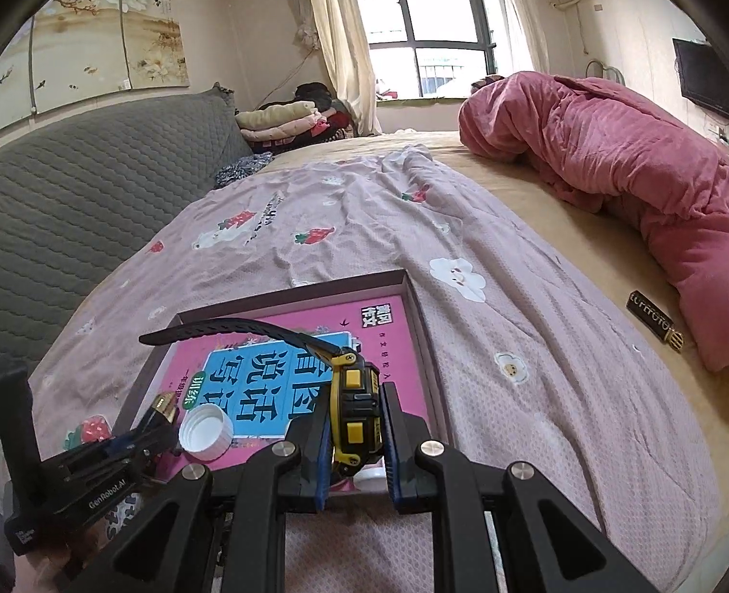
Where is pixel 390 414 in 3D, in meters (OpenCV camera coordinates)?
(0.009, 0.040, 0.095)

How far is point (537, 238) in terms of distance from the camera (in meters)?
0.421

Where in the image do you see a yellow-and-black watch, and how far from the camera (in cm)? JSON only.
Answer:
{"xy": [354, 407], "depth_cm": 9.3}

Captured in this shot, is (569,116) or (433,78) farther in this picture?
(433,78)

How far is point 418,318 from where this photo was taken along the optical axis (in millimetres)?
273

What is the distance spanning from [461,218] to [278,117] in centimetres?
165.9

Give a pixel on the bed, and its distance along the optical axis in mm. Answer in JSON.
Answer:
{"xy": [530, 316], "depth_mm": 276}

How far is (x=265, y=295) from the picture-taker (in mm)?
332

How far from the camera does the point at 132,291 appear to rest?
47.7cm

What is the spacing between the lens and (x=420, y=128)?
2.498 m

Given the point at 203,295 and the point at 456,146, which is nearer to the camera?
the point at 203,295

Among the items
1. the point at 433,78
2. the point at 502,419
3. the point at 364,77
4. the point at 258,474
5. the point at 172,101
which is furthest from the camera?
the point at 433,78

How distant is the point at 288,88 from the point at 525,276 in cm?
278.5

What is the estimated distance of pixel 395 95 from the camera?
9.250 ft

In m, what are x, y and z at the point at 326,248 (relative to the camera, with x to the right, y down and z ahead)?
(-0.060, -0.077, 0.465)

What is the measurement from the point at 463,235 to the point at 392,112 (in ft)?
8.600

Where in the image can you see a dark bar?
(653, 327)

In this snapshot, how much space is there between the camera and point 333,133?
69.11 inches

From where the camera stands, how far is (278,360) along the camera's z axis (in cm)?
27.9

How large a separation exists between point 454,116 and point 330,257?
2761 mm
